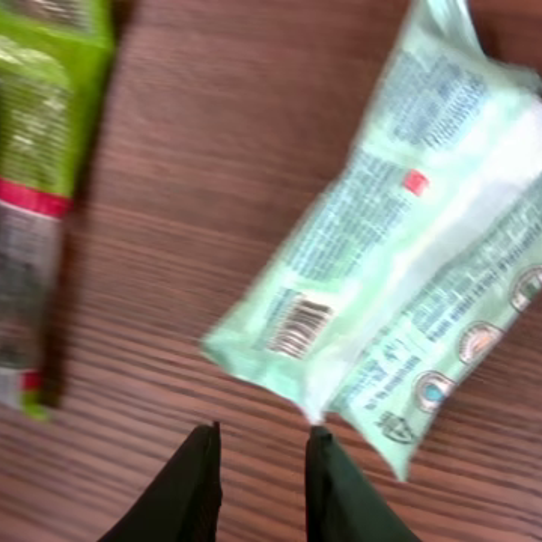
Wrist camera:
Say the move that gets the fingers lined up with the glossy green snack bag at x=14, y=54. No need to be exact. 4 in left; 3 in up.
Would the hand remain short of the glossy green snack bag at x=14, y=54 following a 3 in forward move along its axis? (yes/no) Yes.
